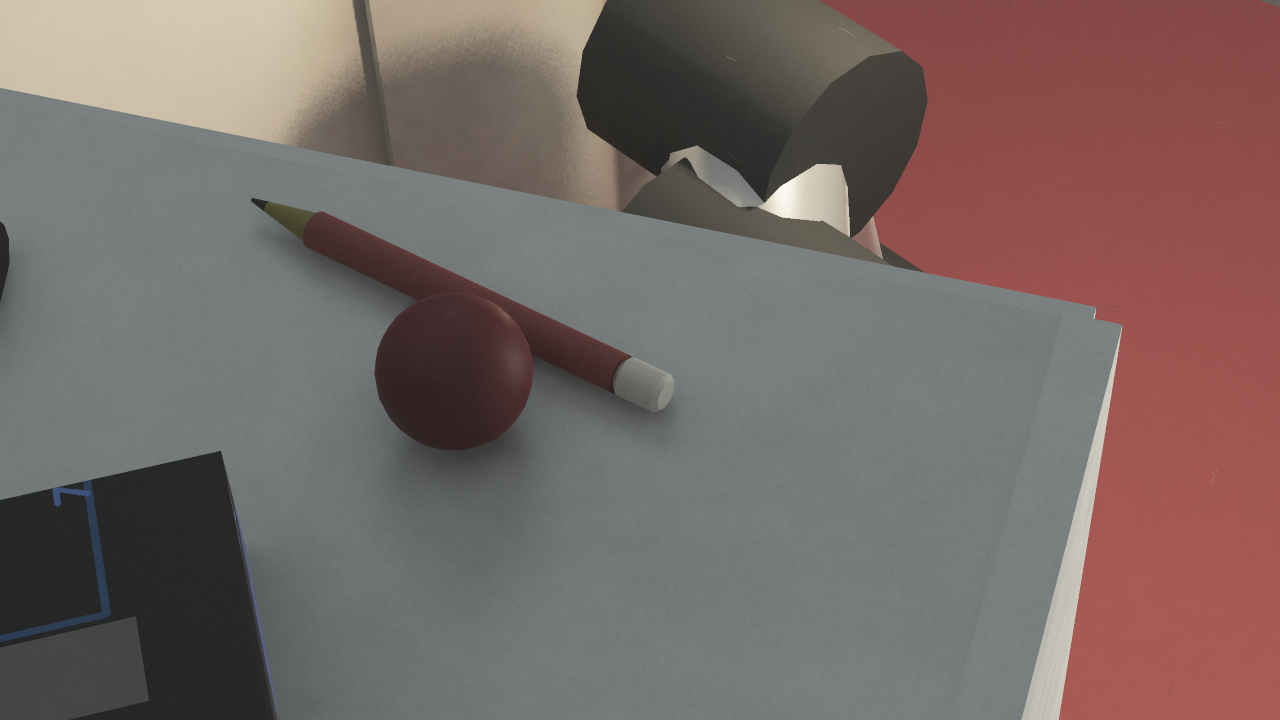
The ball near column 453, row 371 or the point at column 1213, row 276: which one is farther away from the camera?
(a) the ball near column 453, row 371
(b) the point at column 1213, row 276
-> b
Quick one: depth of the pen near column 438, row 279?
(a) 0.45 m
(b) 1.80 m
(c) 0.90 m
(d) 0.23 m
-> a
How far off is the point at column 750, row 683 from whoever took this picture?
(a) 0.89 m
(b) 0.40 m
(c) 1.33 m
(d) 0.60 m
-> b
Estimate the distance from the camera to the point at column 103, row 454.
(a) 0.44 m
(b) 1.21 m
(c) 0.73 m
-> a
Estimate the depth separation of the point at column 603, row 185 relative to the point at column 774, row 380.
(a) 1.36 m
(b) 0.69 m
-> b
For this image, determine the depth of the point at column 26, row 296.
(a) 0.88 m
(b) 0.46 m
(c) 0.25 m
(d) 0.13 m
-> b
